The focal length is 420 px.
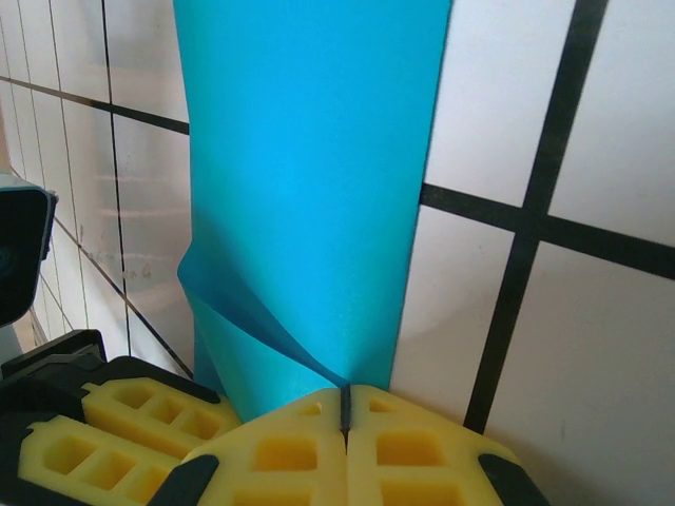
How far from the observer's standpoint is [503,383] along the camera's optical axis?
0.231 ft

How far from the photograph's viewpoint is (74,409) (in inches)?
4.76

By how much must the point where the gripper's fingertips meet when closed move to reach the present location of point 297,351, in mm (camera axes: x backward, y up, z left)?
(-17, 10, 12)

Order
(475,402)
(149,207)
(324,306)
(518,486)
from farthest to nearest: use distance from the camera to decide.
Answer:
1. (149,207)
2. (324,306)
3. (475,402)
4. (518,486)

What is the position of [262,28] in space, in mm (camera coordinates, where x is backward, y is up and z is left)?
(-99, 55, 18)

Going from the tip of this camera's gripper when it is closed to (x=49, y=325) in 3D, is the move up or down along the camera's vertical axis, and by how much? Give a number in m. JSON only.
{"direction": "down", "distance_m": 0.046}

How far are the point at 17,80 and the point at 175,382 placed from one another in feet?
1.250

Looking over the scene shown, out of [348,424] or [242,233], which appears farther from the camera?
[242,233]

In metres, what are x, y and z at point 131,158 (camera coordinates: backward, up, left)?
(-0.186, 0.044, 0.092)

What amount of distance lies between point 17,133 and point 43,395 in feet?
1.356

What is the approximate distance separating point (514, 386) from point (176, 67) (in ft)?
0.452

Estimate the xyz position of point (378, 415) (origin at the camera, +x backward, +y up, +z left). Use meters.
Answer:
(-0.075, -0.029, -0.007)

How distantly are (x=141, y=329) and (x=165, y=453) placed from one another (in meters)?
0.118

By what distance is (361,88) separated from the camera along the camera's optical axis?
0.268 feet

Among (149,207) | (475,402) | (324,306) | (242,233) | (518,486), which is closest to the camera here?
(518,486)

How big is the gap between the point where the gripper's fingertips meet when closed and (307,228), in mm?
43

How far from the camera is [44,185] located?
35.4 cm

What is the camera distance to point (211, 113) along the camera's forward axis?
0.122 m

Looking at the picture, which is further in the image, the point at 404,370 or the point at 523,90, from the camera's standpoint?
the point at 404,370

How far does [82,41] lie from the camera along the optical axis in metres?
0.210

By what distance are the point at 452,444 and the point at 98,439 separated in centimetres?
9.1

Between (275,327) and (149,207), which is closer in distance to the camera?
(275,327)

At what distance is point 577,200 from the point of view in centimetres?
5.8

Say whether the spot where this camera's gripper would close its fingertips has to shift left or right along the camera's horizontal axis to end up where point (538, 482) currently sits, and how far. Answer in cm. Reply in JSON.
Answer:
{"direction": "right", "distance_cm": 3.1}

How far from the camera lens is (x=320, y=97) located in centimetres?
9.0

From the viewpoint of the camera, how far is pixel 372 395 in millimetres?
84
